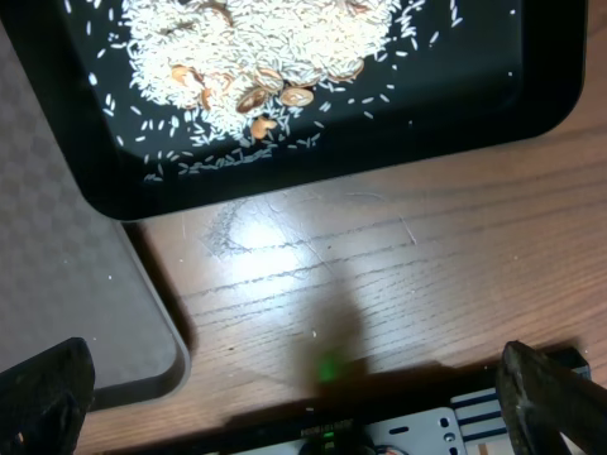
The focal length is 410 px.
Q1. Move the jaws to point at the black tray at (488, 84): how far each way?
(a) 0.11 metres left, 0.05 metres up
(b) 0.11 metres left, 0.05 metres down
(c) 0.11 metres right, 0.05 metres up
(d) 0.11 metres right, 0.05 metres down
A1. c

Q2. i need the depth for the black tray at (488, 84)
(a) 0.05 metres
(b) 0.11 metres
(c) 0.50 metres
(d) 0.24 metres
A2. d

